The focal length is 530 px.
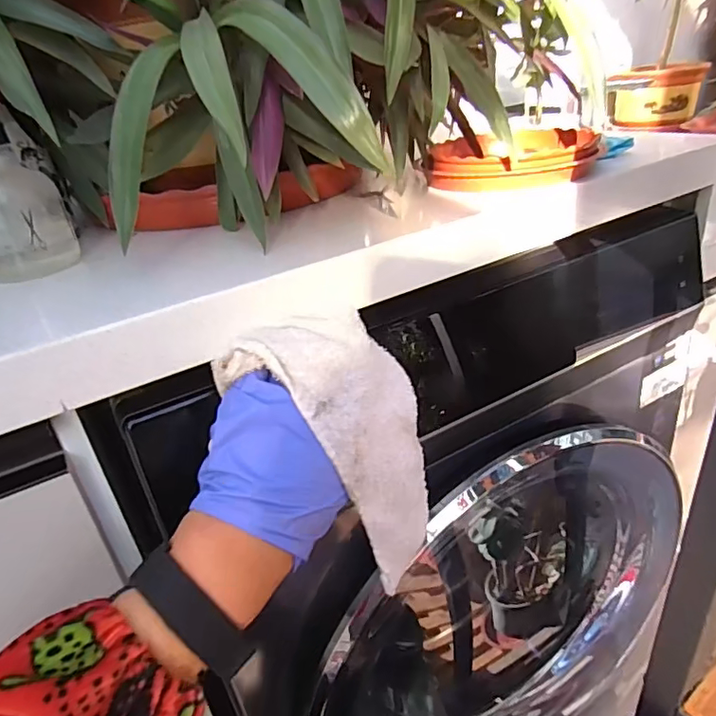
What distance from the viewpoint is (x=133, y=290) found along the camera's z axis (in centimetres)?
45.1

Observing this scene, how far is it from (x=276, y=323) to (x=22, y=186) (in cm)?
22.2

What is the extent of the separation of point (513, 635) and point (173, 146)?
0.768m

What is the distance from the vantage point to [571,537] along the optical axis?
2.364ft

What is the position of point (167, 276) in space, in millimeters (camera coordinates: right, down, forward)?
(-162, -69, 455)

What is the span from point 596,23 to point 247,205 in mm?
1223

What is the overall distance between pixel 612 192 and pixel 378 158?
0.964 feet

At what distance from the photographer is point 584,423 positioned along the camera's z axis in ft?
1.763

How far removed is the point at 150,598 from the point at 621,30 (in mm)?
1501

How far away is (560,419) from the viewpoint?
539 millimetres

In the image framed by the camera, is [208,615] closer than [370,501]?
Yes

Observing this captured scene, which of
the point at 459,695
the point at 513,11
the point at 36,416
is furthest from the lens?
the point at 459,695

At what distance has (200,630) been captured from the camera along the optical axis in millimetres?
263

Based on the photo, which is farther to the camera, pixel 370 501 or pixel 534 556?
pixel 534 556

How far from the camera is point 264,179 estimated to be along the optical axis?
35.4 cm

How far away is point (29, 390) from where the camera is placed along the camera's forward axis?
0.287 metres

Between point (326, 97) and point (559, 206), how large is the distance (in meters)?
0.262

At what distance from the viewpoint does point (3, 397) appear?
281 millimetres

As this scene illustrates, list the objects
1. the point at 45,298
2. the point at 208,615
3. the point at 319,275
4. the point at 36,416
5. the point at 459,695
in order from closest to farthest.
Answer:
the point at 208,615 → the point at 36,416 → the point at 319,275 → the point at 45,298 → the point at 459,695

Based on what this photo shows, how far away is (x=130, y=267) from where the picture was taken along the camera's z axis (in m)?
0.445

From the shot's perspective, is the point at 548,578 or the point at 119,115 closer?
the point at 119,115

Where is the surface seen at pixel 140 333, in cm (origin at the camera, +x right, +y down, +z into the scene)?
(-12.8, -1.4, 31.5)

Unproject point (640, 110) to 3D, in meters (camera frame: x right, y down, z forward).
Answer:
(0.621, -0.544, 1.173)
